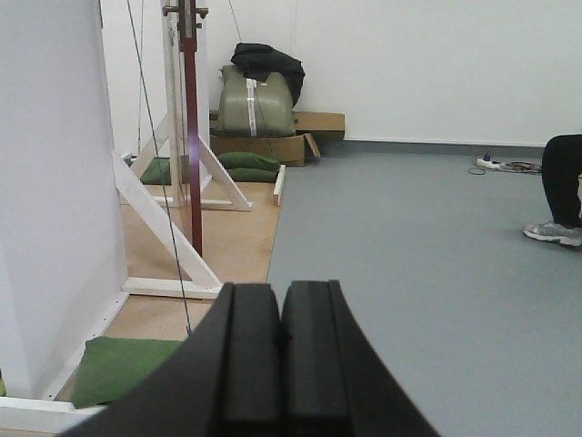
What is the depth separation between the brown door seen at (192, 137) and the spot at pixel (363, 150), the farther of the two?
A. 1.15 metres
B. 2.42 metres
B
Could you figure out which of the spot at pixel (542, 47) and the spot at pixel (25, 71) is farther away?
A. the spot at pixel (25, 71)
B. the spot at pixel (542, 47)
B
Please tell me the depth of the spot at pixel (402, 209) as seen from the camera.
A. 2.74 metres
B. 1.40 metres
A
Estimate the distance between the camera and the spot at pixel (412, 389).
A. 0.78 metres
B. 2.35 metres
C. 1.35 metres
C
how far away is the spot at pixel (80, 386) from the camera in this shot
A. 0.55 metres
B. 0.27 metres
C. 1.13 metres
C
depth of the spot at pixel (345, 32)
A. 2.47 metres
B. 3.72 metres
B
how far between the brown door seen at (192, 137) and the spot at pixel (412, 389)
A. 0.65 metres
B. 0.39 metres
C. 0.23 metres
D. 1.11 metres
D
